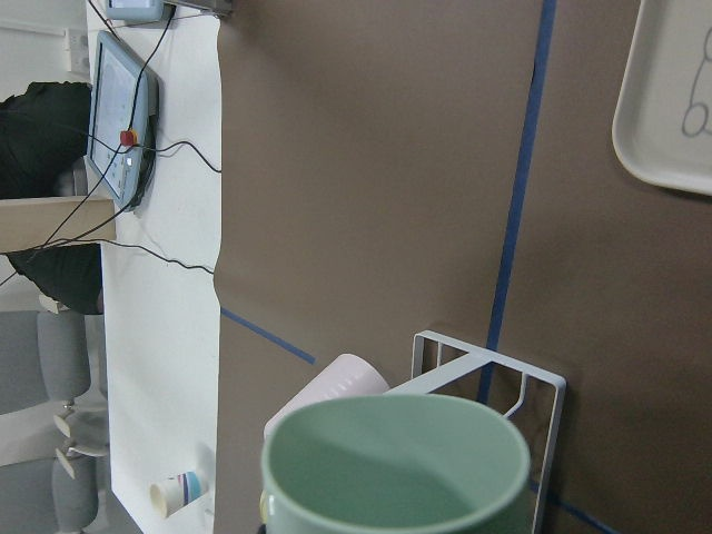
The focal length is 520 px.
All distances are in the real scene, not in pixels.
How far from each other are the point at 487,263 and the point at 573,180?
91mm

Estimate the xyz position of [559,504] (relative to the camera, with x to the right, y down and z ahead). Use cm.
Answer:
(15.7, 18.2, 40.0)

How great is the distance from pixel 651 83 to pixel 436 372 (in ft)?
0.778

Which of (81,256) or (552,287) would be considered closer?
(552,287)

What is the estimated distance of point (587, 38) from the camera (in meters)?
0.338

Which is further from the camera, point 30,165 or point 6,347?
point 6,347

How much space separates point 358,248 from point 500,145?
176mm

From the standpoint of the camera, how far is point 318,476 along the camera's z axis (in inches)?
6.71

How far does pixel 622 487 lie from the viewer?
0.364 metres

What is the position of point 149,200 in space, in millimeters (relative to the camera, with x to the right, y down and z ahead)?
(-418, -140, 1045)

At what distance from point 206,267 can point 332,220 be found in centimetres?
46.3

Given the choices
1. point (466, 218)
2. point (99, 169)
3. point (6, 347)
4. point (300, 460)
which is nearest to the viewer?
point (300, 460)

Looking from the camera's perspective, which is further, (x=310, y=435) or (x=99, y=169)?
(x=99, y=169)

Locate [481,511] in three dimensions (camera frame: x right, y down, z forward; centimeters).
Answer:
(3.1, 6.1, 13.0)

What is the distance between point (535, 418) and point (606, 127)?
22.0 centimetres

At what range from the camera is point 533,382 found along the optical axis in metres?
0.399

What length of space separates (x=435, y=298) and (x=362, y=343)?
0.107 m

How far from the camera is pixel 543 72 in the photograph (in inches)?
14.20

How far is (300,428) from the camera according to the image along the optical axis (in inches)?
6.68

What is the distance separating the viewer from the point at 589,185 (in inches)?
13.79

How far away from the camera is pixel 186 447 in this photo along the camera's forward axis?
108.2 centimetres

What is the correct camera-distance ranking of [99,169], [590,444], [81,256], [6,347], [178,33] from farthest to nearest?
[6,347]
[81,256]
[99,169]
[178,33]
[590,444]

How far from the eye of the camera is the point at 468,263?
42.5cm
